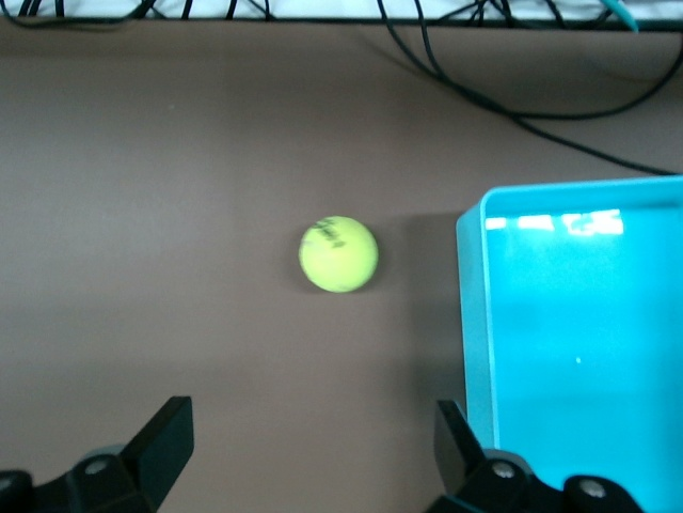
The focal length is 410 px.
Looking at the ball, how wide is it?
(A) 0.122 m
(B) 0.040 m
(C) 0.023 m
(D) 0.070 m
Answer:
(D)
What depth would a depth sensor at the camera report for the ball?
(A) 0.686 m
(B) 0.344 m
Answer:
(B)
